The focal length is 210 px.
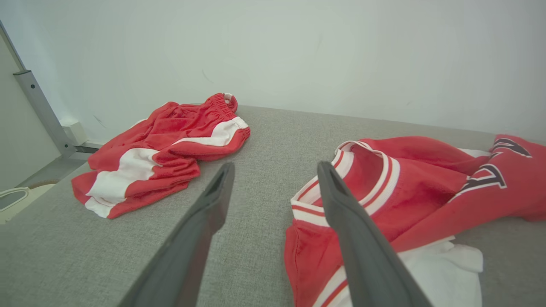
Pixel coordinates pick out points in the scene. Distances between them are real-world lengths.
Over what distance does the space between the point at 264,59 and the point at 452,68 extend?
482 millimetres

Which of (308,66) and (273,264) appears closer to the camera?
(273,264)

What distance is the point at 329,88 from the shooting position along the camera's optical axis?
0.574m

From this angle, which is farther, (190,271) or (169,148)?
(169,148)

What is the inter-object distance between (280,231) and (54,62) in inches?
38.81

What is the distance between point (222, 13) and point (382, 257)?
0.638 m

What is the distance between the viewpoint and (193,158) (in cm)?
24.9

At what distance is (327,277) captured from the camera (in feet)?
0.501

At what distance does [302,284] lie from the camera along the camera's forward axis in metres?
0.144

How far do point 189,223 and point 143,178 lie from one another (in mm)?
192

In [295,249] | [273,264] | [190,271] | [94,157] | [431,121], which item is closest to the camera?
[190,271]

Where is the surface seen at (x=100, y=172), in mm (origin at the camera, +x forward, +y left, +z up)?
(217, 187, -10)

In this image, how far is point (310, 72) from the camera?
22.06 inches

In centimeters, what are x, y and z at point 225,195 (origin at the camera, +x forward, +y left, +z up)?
(9.2, 2.1, -1.5)

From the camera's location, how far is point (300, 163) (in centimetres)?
27.9

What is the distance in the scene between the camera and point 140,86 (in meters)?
0.663

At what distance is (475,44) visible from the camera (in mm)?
463

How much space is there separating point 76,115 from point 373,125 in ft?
3.384

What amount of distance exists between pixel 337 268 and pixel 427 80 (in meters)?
0.588

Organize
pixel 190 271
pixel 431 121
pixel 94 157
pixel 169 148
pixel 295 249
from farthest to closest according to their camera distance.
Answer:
1. pixel 431 121
2. pixel 94 157
3. pixel 169 148
4. pixel 295 249
5. pixel 190 271

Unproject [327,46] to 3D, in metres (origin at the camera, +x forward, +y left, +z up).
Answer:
(0.521, -0.139, 0.297)

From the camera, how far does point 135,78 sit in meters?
0.651

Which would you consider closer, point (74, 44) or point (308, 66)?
point (308, 66)
